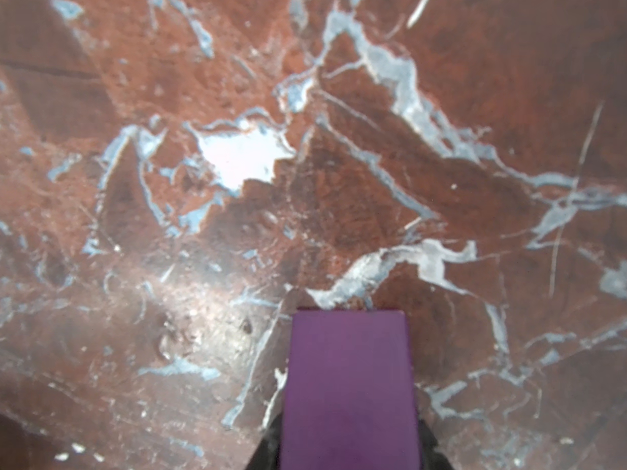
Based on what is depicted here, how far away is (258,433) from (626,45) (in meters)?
0.13

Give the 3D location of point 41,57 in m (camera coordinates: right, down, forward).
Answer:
(-0.061, -0.038, 0.083)

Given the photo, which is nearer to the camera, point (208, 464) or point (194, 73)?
point (194, 73)

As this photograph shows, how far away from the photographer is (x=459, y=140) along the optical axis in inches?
3.03

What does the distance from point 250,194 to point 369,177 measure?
0.03 meters

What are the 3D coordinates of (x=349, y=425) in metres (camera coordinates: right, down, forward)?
(0.008, 0.040, 0.077)

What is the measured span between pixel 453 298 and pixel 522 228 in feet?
0.08

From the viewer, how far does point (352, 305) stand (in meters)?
0.09

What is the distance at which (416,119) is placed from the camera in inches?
3.03

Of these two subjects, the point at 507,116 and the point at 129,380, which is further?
the point at 129,380

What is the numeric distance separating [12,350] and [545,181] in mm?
144

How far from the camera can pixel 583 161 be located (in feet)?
0.25

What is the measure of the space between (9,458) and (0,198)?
7.3 cm

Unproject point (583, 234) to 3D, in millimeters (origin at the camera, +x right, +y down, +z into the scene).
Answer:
(67, 0, 78)

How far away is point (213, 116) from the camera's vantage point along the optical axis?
0.268ft

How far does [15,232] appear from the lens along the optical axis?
9.3 cm

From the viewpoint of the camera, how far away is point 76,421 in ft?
0.34

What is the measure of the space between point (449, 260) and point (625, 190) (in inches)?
1.74

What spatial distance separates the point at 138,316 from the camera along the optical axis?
0.10m

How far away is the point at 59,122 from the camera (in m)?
0.09

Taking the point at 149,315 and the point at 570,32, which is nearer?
the point at 570,32
